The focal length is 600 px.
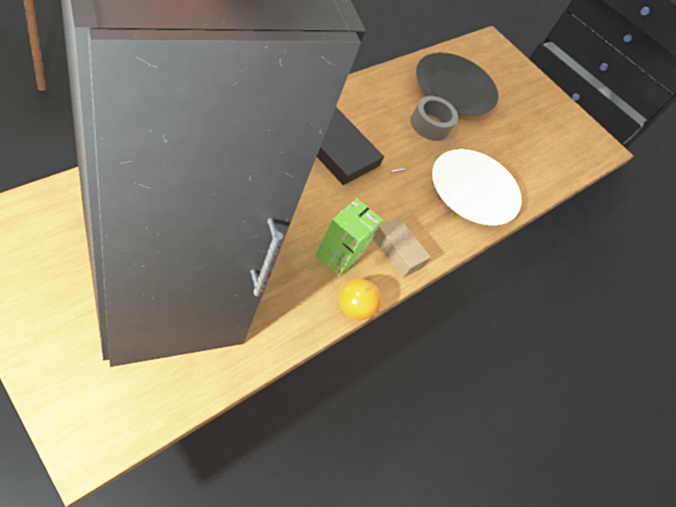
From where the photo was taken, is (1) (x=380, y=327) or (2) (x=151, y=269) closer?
(2) (x=151, y=269)

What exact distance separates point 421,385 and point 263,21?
5.036ft

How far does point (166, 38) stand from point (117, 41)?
38mm

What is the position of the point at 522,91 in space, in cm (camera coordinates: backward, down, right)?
(-171.6, -45.4, 51.4)

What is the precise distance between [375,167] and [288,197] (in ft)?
2.318

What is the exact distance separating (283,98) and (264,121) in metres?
0.033

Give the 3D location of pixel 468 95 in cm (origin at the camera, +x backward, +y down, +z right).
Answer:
(-163.0, -42.3, 34.6)

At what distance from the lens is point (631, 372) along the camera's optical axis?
215.0cm

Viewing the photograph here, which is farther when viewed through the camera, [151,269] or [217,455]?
[217,455]

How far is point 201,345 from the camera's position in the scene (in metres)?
1.006

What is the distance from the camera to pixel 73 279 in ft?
3.388

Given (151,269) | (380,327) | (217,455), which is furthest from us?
(380,327)

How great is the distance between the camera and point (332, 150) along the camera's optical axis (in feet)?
4.374

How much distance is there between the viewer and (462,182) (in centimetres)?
144.2

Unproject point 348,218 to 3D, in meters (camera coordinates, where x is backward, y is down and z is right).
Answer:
(-1.120, -0.065, 0.019)

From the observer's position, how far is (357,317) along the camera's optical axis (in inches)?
44.09

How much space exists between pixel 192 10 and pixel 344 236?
26.01 inches

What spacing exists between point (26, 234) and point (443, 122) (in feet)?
3.302

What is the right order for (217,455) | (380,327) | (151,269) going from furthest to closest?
(380,327), (217,455), (151,269)

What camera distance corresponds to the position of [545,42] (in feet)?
8.779

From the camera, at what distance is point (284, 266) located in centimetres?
117.6

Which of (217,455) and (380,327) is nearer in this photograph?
(217,455)

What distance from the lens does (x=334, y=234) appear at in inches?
44.54
